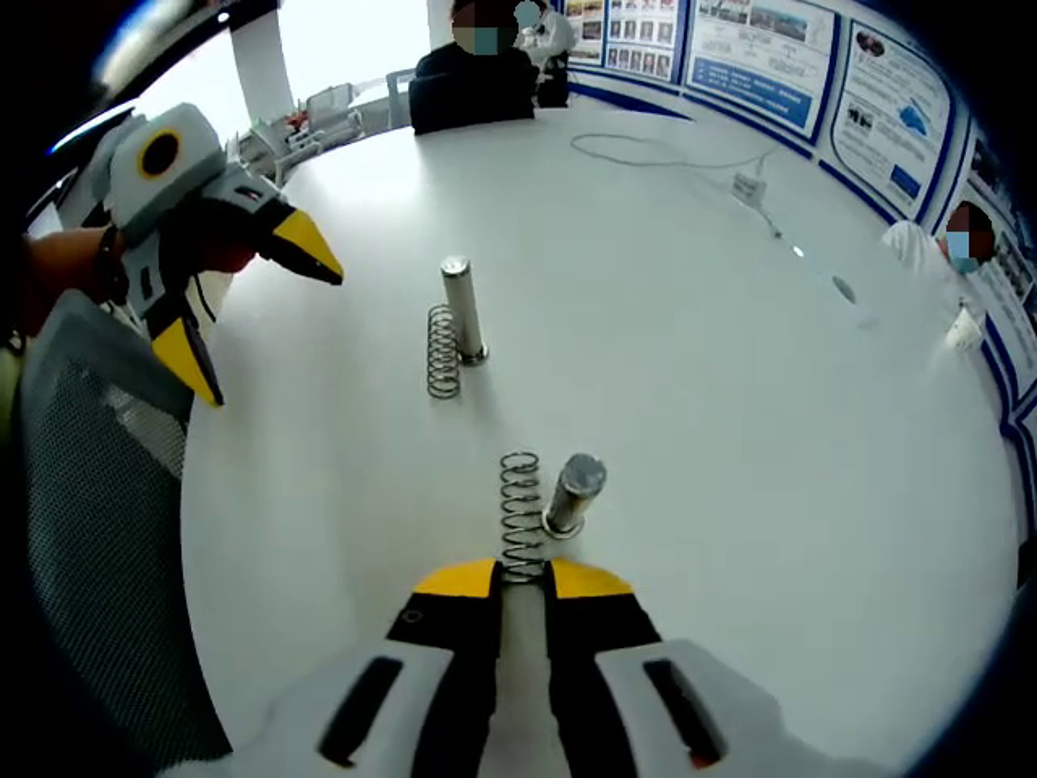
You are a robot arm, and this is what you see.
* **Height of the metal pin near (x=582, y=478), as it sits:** 59 mm
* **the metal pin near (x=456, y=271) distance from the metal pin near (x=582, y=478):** 91 mm
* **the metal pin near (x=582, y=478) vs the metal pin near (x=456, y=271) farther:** the metal pin near (x=456, y=271)
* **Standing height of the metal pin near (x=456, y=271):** 58 mm
